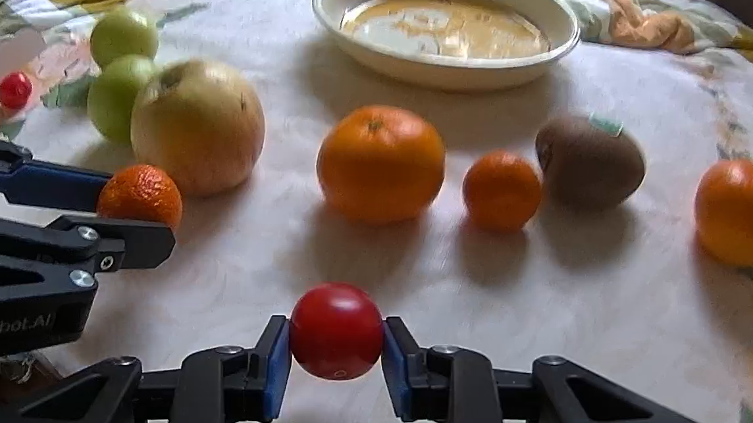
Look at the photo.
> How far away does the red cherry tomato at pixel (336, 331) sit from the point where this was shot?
12.6 centimeters.
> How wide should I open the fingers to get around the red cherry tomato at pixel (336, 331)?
2.6 centimeters.
